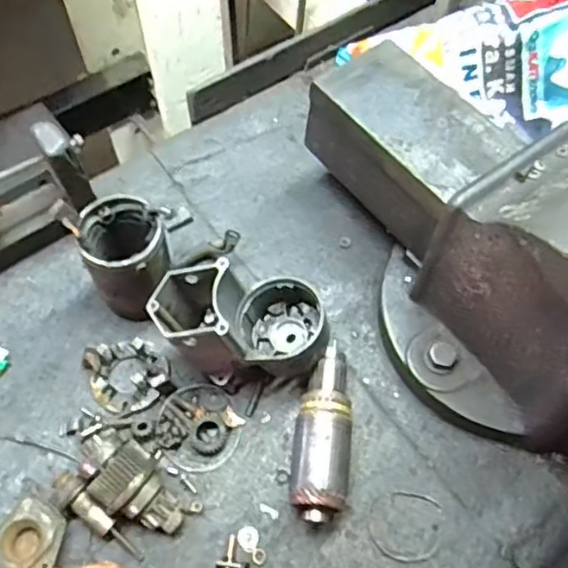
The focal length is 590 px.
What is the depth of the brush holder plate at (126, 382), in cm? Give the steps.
Endpoints: (82, 367), (170, 367)
True size ≈ 8.1 cm
Apparent size = 170 - 82 = 88 px
Depth = focal length · true size / apparent size = 590 · 8.1 / 88 = 54.3 cm
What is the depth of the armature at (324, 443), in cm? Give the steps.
Endpoints: (329, 343), (316, 525)
True size ≈ 16.1 cm
Apparent size = √((329 - 316)² + (525 - 343)²) = 182 px
Depth = focal length · true size / apparent size = 590 · 16.1 / 182 = 52.2 cm
